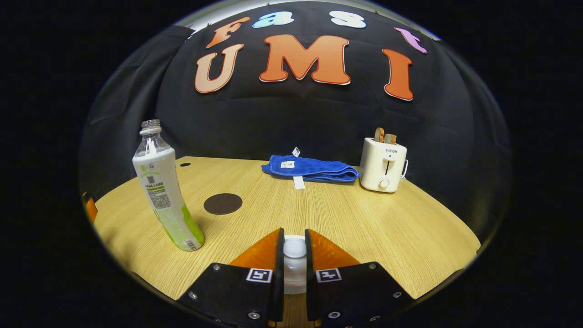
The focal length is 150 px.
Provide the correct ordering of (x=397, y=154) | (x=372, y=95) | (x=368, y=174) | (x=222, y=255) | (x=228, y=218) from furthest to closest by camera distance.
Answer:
(x=372, y=95) → (x=368, y=174) → (x=397, y=154) → (x=228, y=218) → (x=222, y=255)

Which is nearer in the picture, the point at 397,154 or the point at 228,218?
the point at 228,218

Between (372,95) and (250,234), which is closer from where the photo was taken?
(250,234)

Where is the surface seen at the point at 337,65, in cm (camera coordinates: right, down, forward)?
(20.5, -50.9, 45.5)

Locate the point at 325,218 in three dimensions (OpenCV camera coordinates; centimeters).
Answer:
(7.5, 11.9, 28.4)

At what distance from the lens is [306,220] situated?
10.97 inches

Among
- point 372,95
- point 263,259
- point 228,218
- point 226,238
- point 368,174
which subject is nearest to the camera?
point 263,259

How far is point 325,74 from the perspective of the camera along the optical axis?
1.581 feet

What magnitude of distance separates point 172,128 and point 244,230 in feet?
2.76

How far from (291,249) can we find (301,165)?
44.4cm

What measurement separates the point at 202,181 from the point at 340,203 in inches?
17.00

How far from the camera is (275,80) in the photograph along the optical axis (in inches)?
20.39

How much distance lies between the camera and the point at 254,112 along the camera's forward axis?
0.59 metres

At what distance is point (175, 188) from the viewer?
145 millimetres

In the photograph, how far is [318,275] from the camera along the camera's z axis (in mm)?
62

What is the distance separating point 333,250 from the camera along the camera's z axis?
9.6 centimetres

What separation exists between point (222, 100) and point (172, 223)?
64.6 centimetres

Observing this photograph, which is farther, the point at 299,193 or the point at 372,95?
the point at 372,95

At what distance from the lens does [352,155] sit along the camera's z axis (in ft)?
2.08

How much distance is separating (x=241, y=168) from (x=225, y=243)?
1.334 ft

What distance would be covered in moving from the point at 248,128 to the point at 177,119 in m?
0.47

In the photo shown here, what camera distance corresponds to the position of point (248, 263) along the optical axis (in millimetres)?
78

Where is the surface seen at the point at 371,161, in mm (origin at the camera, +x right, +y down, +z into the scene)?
(253, -27, 401)
